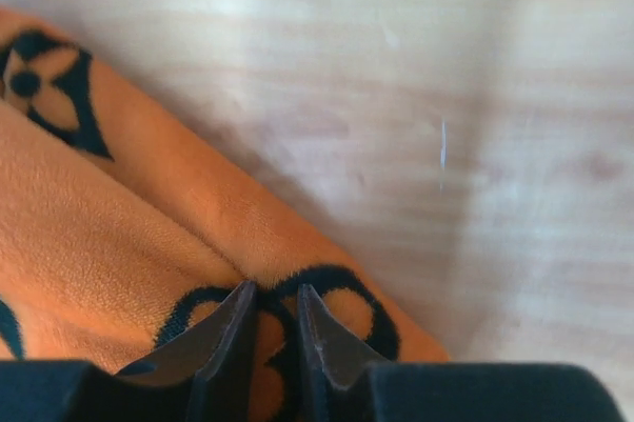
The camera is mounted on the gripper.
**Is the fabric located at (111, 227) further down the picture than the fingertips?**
No.

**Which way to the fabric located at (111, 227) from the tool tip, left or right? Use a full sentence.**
To bring the tool in line with the fabric located at (111, 227), nudge it left.

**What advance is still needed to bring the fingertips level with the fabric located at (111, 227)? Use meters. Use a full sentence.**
The fingertips would come level with the fabric located at (111, 227) after a forward move of 0.011m.

